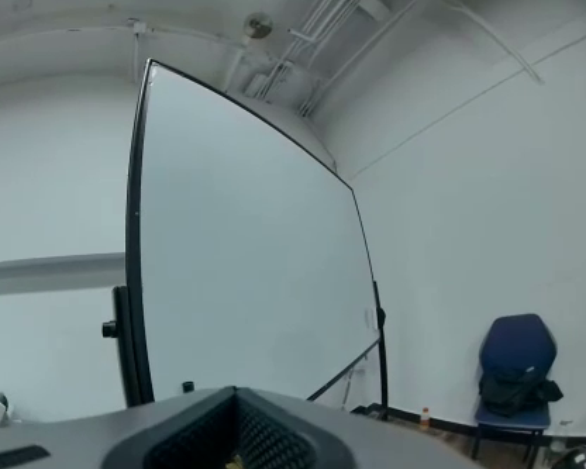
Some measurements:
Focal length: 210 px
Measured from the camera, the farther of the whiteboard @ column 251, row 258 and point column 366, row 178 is point column 366, row 178.
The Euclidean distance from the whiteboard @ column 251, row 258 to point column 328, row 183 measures 672 mm.
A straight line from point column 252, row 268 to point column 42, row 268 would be 1187 mm long.
